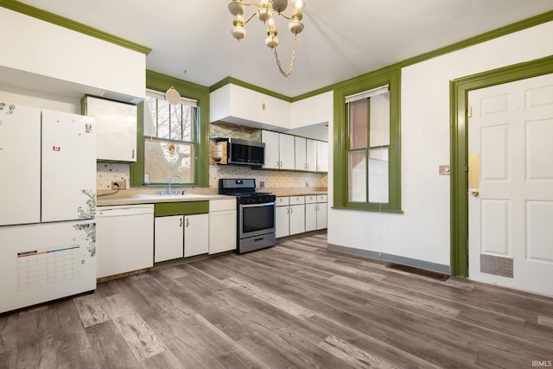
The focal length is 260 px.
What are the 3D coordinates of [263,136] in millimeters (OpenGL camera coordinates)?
(-232, 897, -4750)

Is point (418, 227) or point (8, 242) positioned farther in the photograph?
point (418, 227)

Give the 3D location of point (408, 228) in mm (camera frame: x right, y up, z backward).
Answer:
(1700, -568, -3305)

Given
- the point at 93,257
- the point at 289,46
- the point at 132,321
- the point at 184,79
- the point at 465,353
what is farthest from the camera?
the point at 184,79

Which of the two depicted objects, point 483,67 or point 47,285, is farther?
point 483,67

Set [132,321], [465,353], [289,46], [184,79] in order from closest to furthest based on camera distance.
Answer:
[465,353], [132,321], [289,46], [184,79]

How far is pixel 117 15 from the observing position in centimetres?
245

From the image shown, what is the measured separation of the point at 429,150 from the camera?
3.14 m

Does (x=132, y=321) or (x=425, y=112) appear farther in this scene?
(x=425, y=112)

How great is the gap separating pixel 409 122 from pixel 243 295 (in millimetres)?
2890

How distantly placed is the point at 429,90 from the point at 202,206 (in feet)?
10.7

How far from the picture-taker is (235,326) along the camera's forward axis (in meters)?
1.90

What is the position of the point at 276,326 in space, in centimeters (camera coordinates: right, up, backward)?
(0, -105, -189)

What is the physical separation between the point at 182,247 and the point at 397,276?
2.64 meters

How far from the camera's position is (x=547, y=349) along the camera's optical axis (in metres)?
1.63

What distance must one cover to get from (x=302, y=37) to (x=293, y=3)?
3.01 feet

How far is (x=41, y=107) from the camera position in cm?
284

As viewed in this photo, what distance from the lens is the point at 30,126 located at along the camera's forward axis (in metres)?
2.14

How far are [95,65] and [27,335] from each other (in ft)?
8.13

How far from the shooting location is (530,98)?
8.22ft

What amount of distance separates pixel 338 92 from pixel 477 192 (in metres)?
2.34

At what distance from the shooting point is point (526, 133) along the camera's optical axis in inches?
99.3

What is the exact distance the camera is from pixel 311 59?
3279mm
